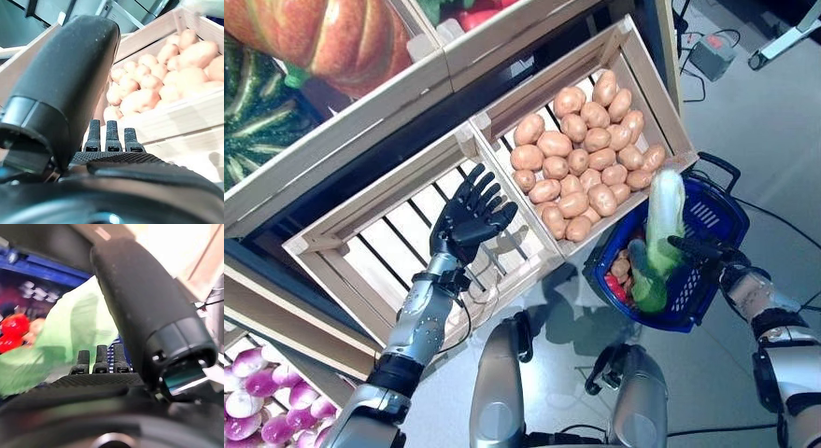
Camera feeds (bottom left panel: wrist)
depth at the point at (0,265): 0.228 m.
camera range to the point at (35,318): 0.420 m.
the point at (22,339) depth: 0.416 m.
viewer distance to the point at (18,343): 0.408 m.
the point at (12,334) depth: 0.390 m.
depth reading for the point at (37,314): 0.402 m.
